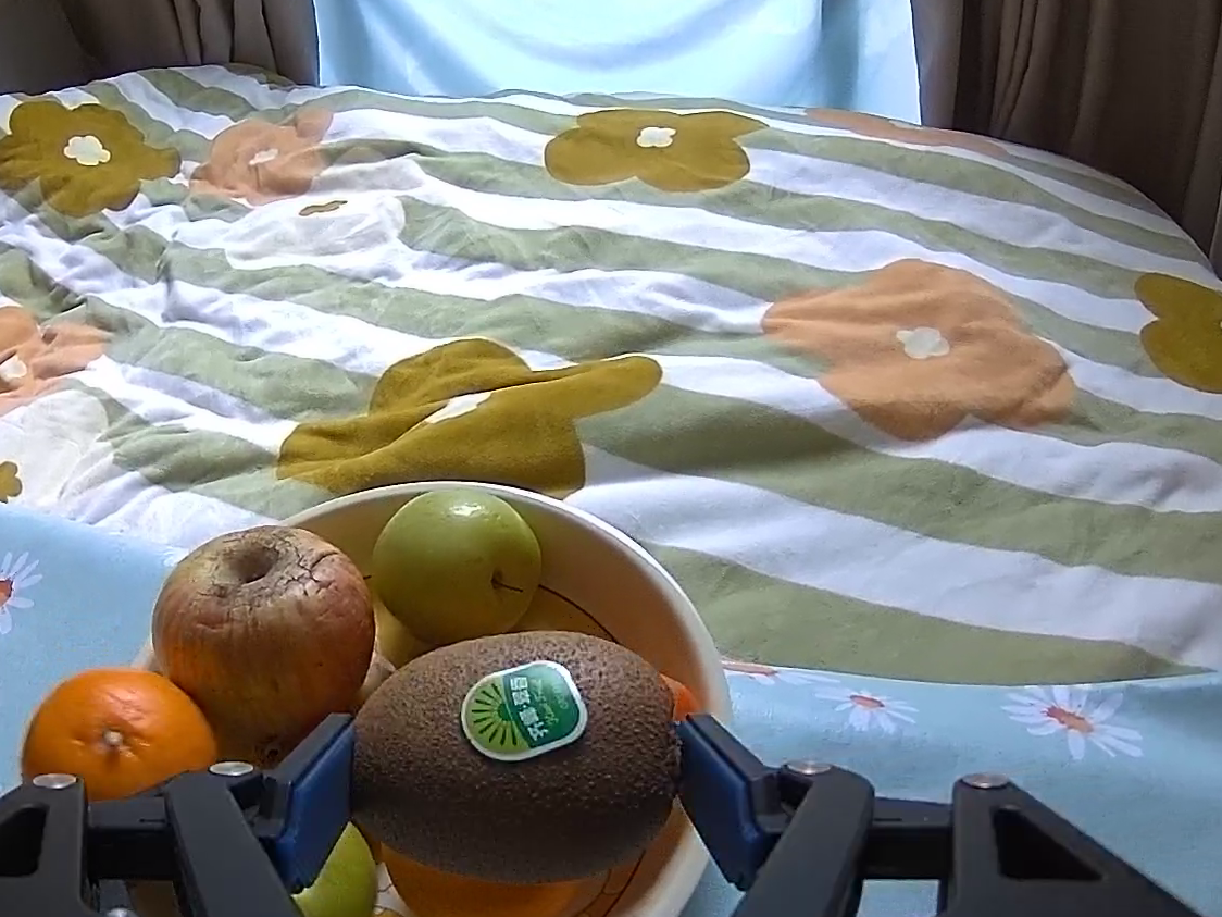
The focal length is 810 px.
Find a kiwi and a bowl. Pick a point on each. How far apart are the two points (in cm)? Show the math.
Kiwi: at (565, 813), depth ≈ 12.0 cm
Bowl: at (601, 582), depth ≈ 27.6 cm
Gap in the image plane ≈ 3.6 cm
Depth gap = 27.6 − 12.0 = 15.6 cm
Straight-line distance = √(gap in the image plane² + depth gap²) = √(3.6² + 15.6²) = 16.0 cm
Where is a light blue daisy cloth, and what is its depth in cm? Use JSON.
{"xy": [1109, 759], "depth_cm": 22.5}
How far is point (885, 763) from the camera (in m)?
0.242
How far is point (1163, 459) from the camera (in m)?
0.504
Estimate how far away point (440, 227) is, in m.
0.875
